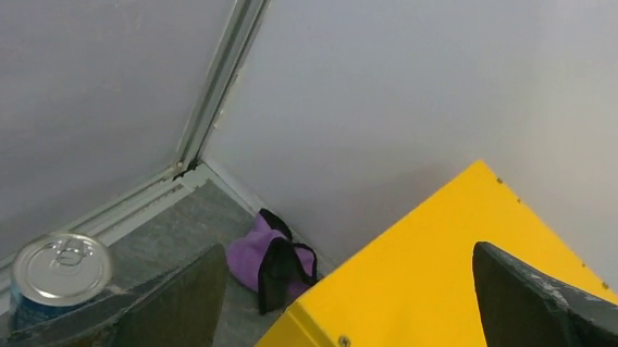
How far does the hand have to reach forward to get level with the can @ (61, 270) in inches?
About 5 inches.
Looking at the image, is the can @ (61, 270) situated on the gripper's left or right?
Left.
